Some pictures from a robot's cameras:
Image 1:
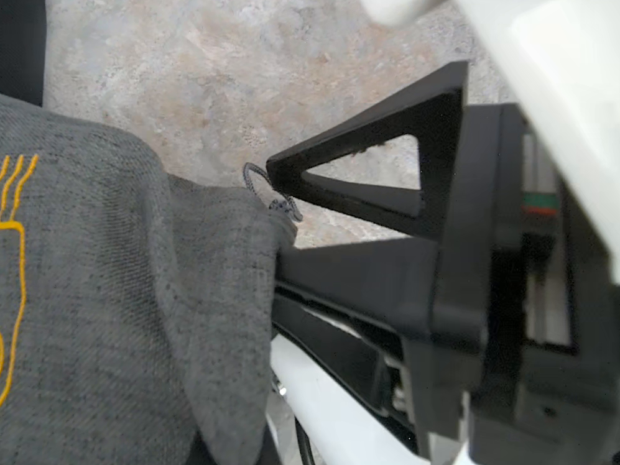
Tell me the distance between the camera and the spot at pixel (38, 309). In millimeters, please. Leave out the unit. 121
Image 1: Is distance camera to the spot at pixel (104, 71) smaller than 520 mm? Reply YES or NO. YES.
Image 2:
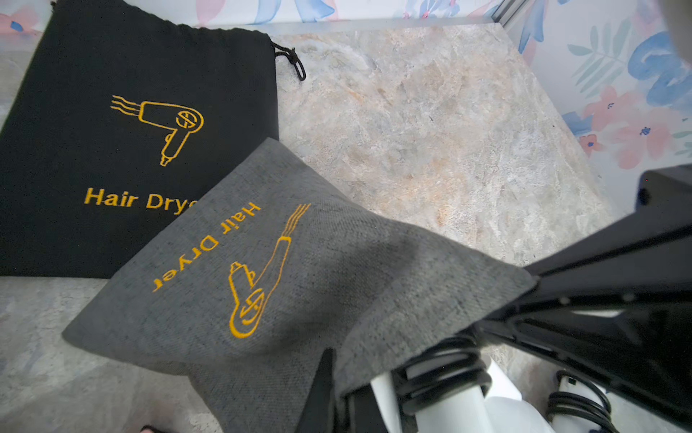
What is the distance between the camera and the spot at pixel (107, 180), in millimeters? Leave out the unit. 198
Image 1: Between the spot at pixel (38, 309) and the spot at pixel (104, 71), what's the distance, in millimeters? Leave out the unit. 143
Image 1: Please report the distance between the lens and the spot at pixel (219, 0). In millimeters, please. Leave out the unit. 249
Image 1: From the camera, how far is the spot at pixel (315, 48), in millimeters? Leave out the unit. 271
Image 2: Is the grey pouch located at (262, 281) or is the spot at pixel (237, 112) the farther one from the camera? spot at pixel (237, 112)
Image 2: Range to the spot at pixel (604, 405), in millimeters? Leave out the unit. 238
